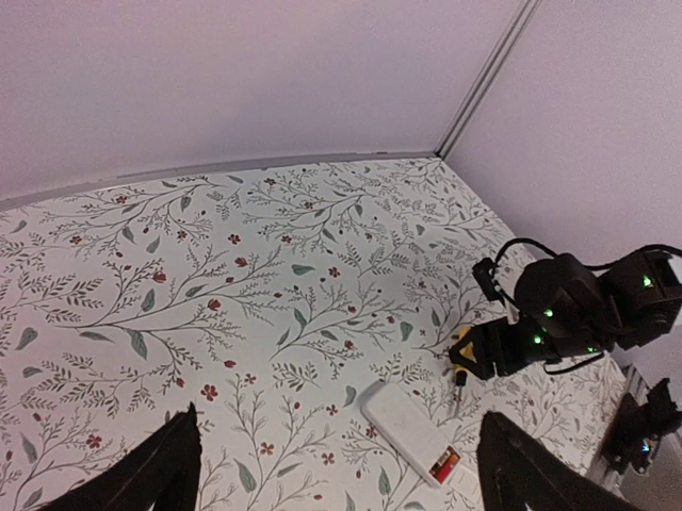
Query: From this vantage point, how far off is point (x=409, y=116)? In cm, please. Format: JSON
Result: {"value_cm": 76.4}
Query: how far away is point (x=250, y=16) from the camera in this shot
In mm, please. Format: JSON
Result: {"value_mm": 409}
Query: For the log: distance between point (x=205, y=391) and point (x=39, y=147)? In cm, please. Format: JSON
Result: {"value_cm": 38.8}
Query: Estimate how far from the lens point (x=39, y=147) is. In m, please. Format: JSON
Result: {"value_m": 0.361}
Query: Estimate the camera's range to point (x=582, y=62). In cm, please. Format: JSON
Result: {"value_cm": 58.9}
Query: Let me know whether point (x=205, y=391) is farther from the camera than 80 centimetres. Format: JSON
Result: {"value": false}
